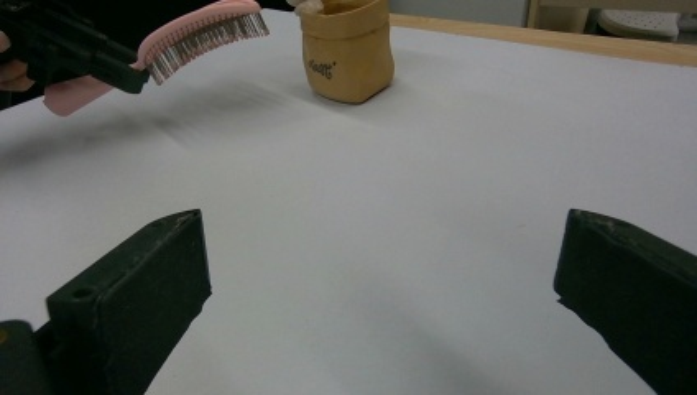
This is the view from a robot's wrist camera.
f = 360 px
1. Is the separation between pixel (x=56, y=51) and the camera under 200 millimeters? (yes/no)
No.
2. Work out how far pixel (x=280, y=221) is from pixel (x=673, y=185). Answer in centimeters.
Somewhere around 22.2 centimeters.
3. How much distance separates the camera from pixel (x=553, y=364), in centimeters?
That's 13.8 centimeters.
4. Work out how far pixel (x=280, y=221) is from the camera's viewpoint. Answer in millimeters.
Estimated at 225 millimeters.
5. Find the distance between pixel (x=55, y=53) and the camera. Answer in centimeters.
That's 28.8 centimeters.
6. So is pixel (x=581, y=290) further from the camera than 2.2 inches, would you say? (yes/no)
Yes.
